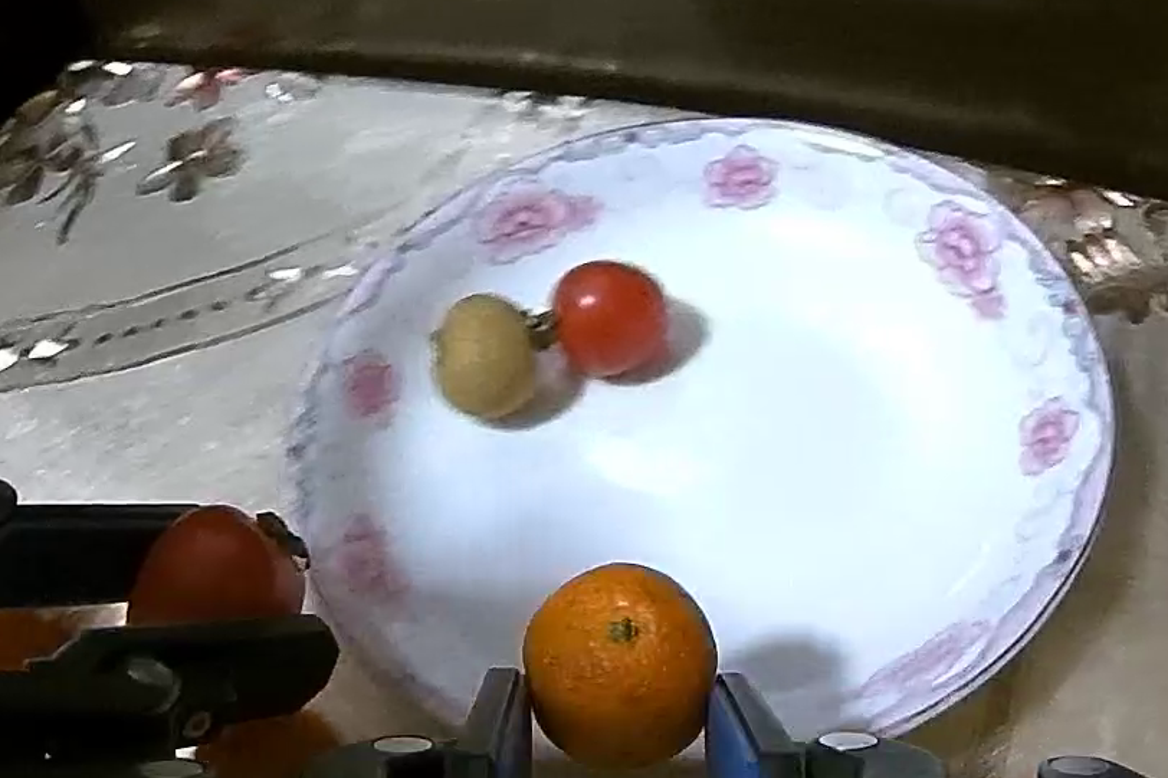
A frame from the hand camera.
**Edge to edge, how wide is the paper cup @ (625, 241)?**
Not in the image.

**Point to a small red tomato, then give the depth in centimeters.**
(607, 318), 25.1 centimeters

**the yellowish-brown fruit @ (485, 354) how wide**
Roughly 2.6 centimeters.

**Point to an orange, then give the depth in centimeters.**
(619, 682), 13.5 centimeters

